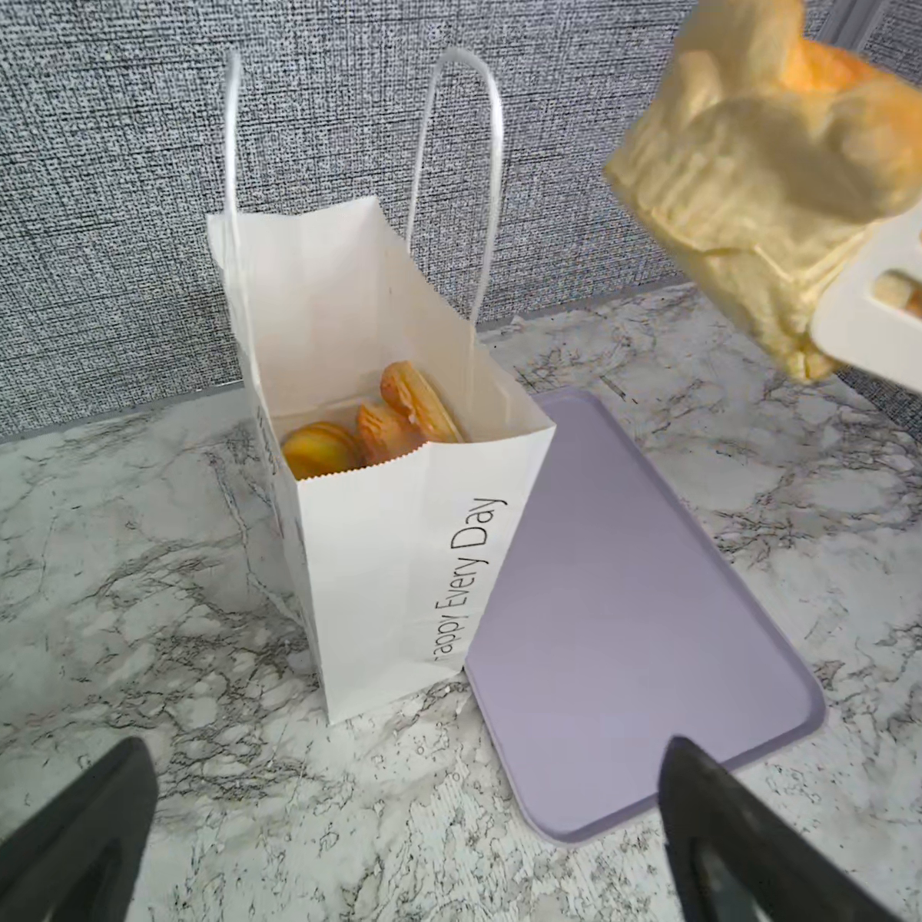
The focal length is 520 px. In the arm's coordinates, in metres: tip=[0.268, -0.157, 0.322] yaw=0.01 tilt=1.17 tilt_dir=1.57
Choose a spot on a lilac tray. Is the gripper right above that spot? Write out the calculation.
Lilac tray: pixel (627, 648)
Where the gripper would land: (379, 893)
Error right in the image ≈ 0.206 m
Error up in the image ≈ 0.153 m
Image right, in the arm's axes = (cos(yaw), sin(yaw)) = (cos(0.01), sin(0.01)) = (1.000, 0.010)
Image up, in the arm's axes = (-sin(yaw), cos(yaw)) = (-0.010, 1.000)
Move = error right × image right + error up × image up = 0.206 × (1.000, 0.010) + 0.153 × (-0.010, 1.000) = (0.204, 0.155) m
Goal = tip + move = (0.268, -0.157) + (0.204, 0.155) = (0.472, -0.002) m
Distance to move = √(0.204² + 0.155²) = 0.256 m
Lined up (within 0.02 m)? 0.256 ≥ 0.02, so no
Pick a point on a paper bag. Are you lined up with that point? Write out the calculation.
Paper bag: pixel (396, 532)
Where the gripper would land: (379, 893)
Error right in the image ≈ 0.003 m
Error up in the image ≈ 0.115 m
Image right, in the arm's axes = (cos(yaw), sin(yaw)) = (cos(0.01), sin(0.01)) = (1.000, 0.010)
Image up, in the arm's axes = (-sin(yaw), cos(yaw)) = (-0.010, 1.000)
Move = error right × image right + error up × image up = 0.003 × (1.000, 0.010) + 0.115 × (-0.010, 1.000) = (0.002, 0.115) m
Goal = tip + move = (0.268, -0.157) + (0.002, 0.115) = (0.270, -0.042) m
Distance to move = √(0.002² + 0.115²) = 0.115 m
Lined up (within 0.02 m)? 0.115 ≥ 0.02, so no
